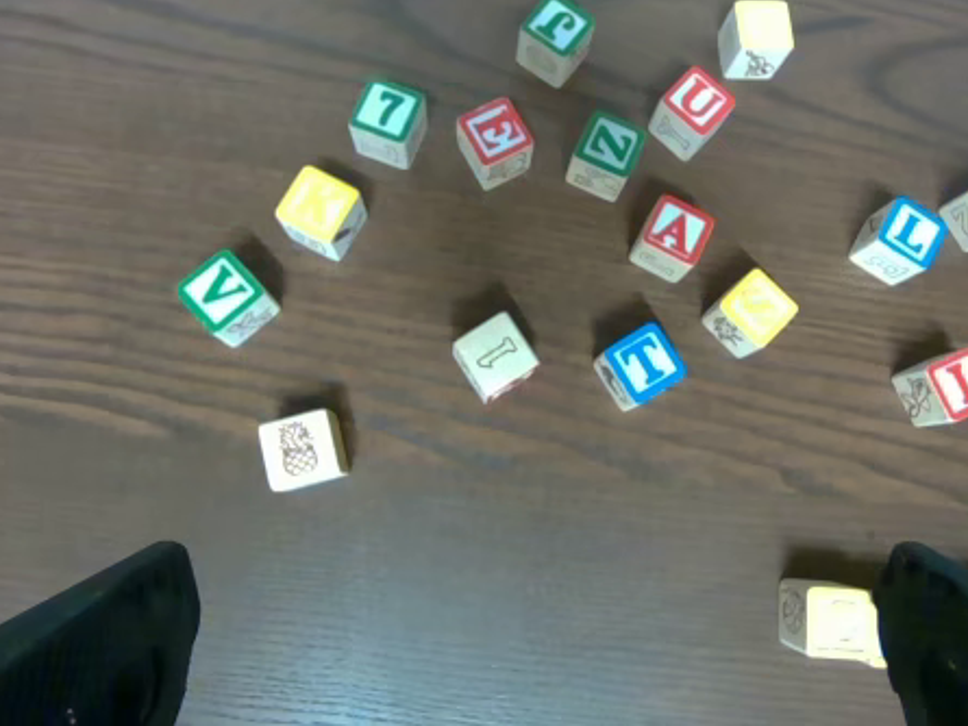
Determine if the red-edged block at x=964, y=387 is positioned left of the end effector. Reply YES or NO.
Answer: NO
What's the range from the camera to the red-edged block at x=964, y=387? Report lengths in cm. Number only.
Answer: 34.7
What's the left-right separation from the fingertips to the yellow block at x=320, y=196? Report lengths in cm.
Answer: 10.0 left
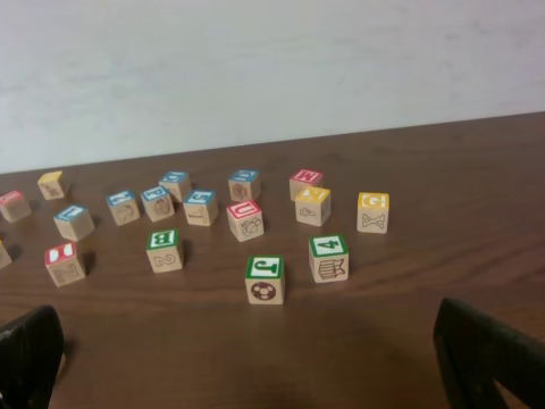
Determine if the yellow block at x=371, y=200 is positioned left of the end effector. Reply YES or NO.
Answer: NO
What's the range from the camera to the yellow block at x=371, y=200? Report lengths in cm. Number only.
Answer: 37.7
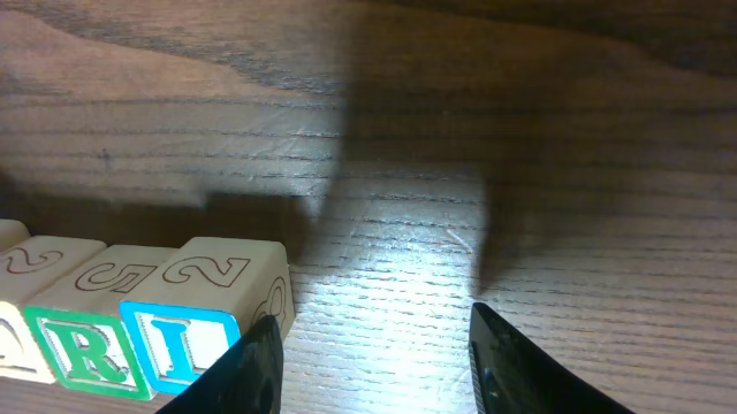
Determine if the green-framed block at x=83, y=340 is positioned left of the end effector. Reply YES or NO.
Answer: YES
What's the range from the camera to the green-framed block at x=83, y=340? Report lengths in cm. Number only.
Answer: 9.3
